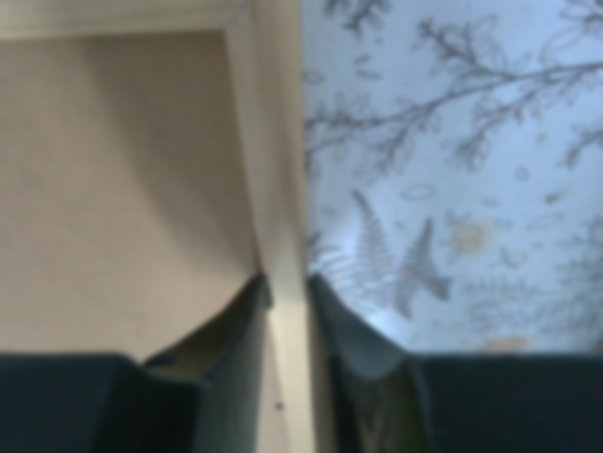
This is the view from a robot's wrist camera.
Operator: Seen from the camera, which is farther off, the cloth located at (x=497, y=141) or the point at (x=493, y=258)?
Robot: the point at (x=493, y=258)
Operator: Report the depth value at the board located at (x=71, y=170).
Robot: 12.0 centimetres
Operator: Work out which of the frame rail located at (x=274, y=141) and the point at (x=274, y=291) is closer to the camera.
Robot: the frame rail located at (x=274, y=141)
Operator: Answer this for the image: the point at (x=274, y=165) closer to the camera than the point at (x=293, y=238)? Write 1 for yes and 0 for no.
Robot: 1
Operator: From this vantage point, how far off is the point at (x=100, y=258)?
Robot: 14.7 centimetres
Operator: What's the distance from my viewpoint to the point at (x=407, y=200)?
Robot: 13.3 centimetres
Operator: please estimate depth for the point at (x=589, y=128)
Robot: 11.3 centimetres
